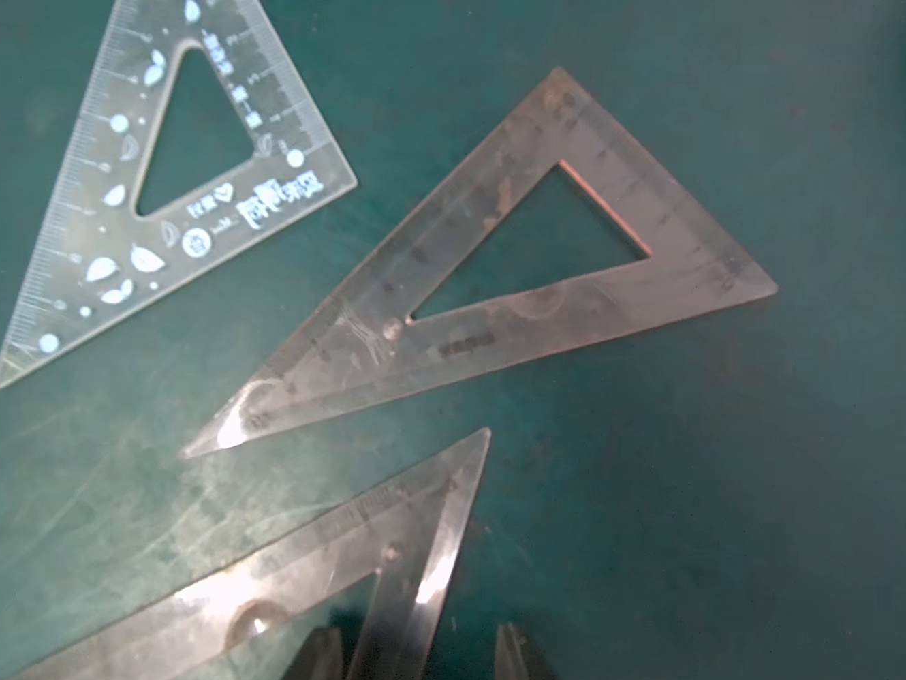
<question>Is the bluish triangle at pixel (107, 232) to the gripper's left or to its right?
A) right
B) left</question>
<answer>B) left</answer>
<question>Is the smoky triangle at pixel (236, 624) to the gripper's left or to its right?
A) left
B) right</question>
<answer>A) left</answer>
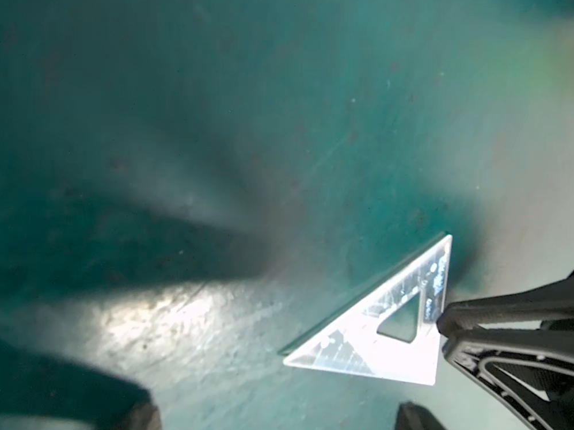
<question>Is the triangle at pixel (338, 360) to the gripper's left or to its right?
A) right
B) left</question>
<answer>A) right</answer>
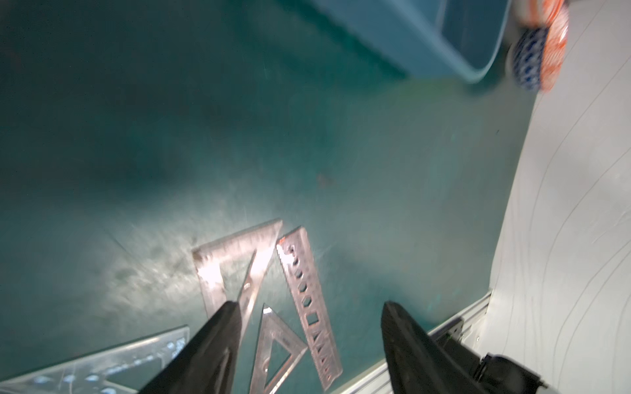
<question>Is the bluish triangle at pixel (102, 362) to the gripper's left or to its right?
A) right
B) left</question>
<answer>B) left</answer>
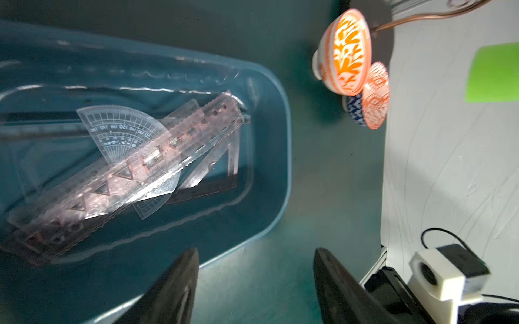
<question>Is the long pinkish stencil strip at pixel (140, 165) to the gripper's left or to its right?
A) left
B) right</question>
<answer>A) left</answer>
